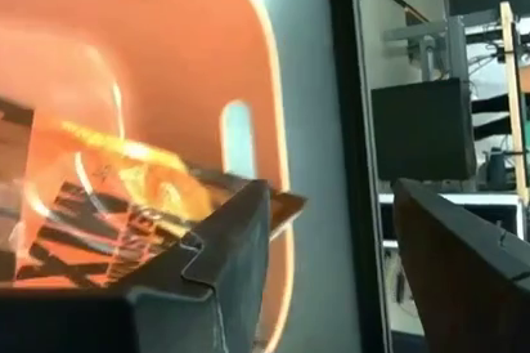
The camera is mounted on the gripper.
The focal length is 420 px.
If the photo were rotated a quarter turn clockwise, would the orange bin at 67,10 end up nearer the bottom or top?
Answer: top
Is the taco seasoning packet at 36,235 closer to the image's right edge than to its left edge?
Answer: no
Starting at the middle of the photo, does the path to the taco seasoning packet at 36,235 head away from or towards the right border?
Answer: away from
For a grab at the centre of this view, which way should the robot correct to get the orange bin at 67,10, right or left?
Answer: left
